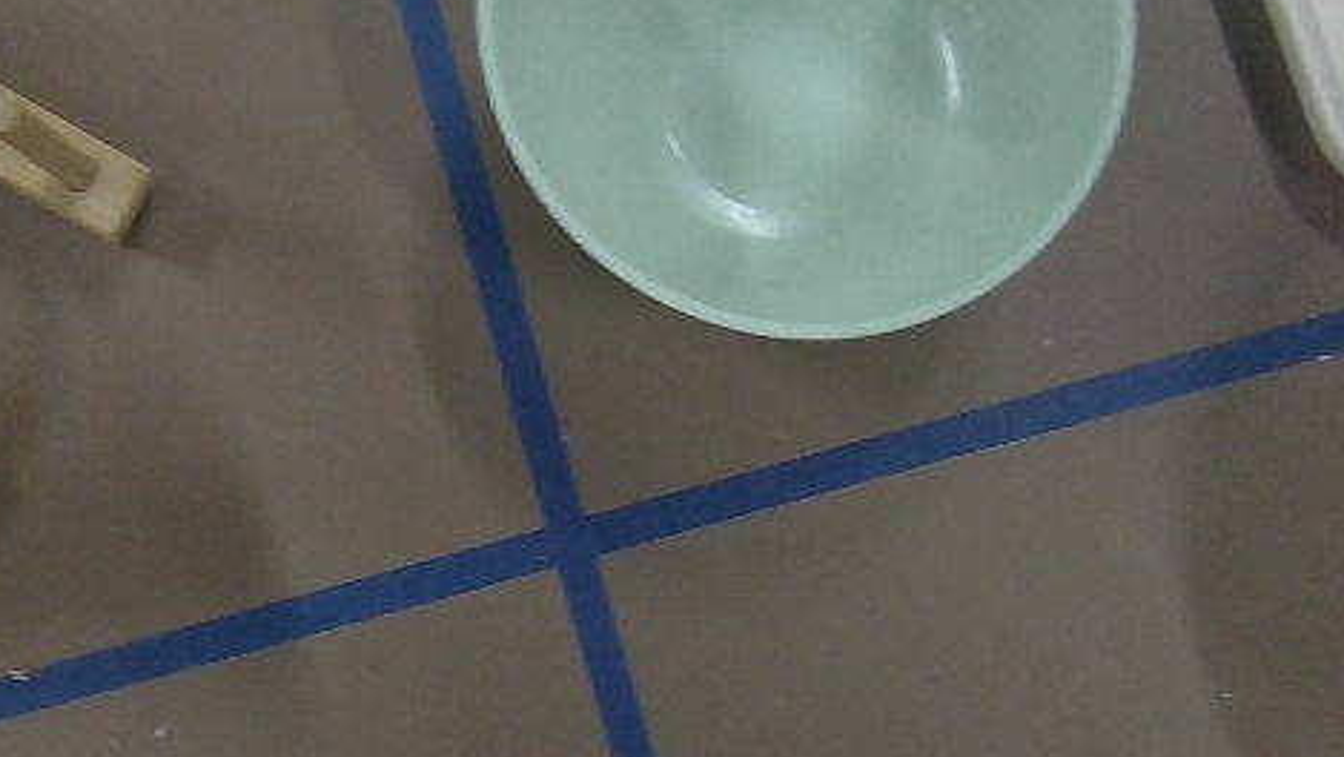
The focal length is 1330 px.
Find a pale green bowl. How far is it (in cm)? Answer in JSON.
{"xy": [806, 15], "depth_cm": 31.4}
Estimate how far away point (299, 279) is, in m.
0.324
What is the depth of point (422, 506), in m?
0.322
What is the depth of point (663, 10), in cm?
31.1
